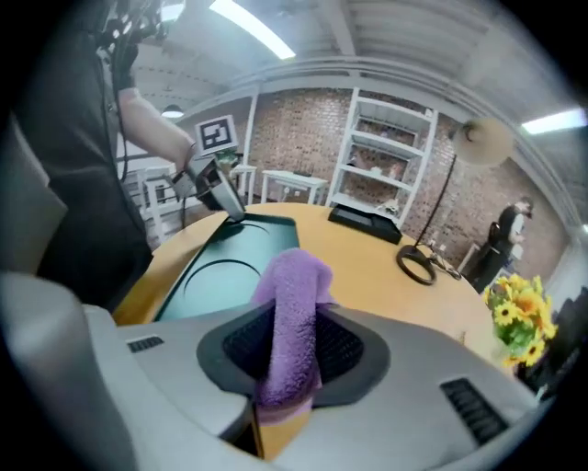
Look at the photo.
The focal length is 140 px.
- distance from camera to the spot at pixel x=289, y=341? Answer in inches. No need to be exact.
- About 3 in
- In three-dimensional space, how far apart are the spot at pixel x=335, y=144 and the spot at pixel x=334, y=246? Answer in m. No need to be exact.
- About 2.43 m
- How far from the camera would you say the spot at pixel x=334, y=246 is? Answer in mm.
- About 388 mm
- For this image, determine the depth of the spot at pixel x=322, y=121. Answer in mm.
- About 2092 mm
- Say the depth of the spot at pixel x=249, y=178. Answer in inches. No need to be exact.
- About 123 in
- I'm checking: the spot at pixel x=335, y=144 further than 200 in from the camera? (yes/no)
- No
